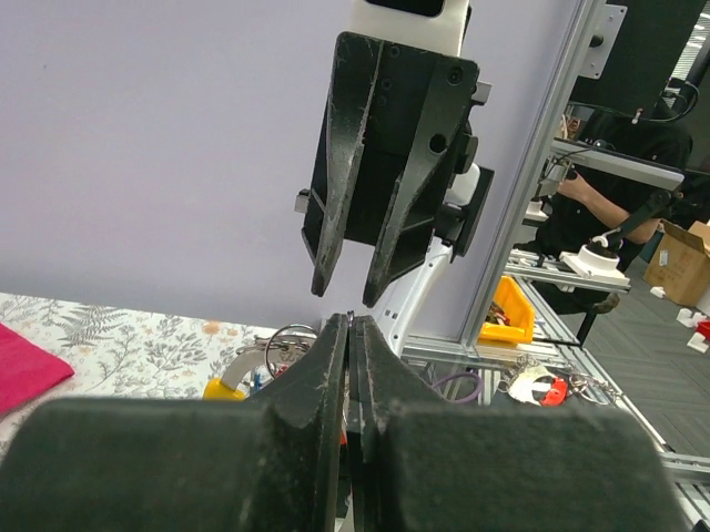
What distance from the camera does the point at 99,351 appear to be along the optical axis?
65.9cm

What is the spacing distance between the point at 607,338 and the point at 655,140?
6.262 ft

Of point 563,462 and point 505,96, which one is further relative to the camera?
point 505,96

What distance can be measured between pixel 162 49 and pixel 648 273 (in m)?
4.484

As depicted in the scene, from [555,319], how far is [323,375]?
110.5cm

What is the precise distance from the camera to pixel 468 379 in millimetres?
787

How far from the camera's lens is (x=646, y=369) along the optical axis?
2611 millimetres

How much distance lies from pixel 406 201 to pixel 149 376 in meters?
0.588

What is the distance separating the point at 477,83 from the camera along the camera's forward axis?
0.207 m

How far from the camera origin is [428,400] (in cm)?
7.5

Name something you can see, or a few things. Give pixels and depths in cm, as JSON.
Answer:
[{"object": "seated person", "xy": [637, 140], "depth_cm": 139.7}, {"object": "cardboard box", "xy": [679, 261], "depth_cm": 365.5}, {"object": "yellow parts bin", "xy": [505, 316], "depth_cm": 99.3}]

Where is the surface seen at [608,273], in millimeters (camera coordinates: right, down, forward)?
(779, 5, 1329)

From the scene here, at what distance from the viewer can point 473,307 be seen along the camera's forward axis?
2.781 feet

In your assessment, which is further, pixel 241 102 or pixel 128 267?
pixel 128 267

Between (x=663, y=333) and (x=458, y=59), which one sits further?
(x=663, y=333)

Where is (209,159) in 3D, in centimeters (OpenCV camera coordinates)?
(-24.8, -18.8, 71.6)

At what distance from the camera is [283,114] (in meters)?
0.693

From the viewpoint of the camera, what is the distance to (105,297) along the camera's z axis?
81.5cm
